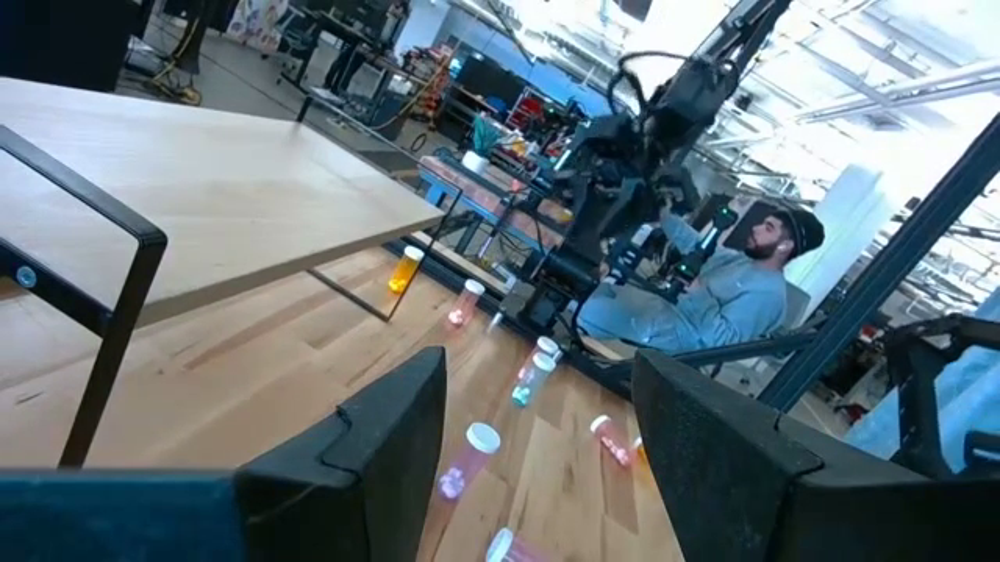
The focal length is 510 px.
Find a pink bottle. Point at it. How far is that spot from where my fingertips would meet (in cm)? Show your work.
Where the fingertips would meet: at (550, 374), depth ≈ 11.0 cm
Pink bottle: at (480, 447), depth ≈ 37.4 cm
Ahead = object depth − fingertip depth = 37.4 − 11.0 = 26.4 cm
Right of the fingertips ≈ -2.7 cm
Down from the fingertips ≈ 10.1 cm
Straight-line distance = √(ahead² + right² + down²) = √(26.4² + (-2.7)² + 10.1²) = 28.4 cm
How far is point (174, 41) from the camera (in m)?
3.709
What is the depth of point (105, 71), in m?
2.756
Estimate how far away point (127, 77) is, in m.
3.193
